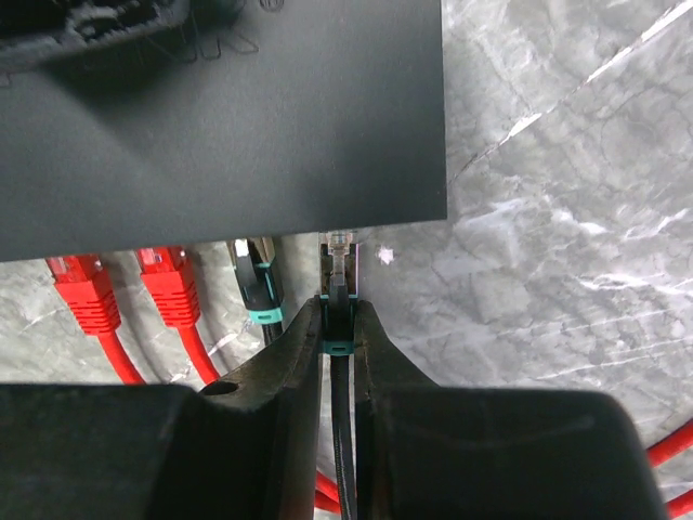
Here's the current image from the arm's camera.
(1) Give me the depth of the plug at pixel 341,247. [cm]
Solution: Estimated at 13 centimetres.
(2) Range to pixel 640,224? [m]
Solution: Pixel 640,224 sits about 0.13 metres away.
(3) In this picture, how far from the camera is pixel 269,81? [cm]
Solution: About 10 centimetres.
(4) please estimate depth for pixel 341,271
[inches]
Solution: I'd estimate 5 inches.
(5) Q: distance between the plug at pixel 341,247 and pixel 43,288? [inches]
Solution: About 4 inches apart.
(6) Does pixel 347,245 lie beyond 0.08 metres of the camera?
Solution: yes
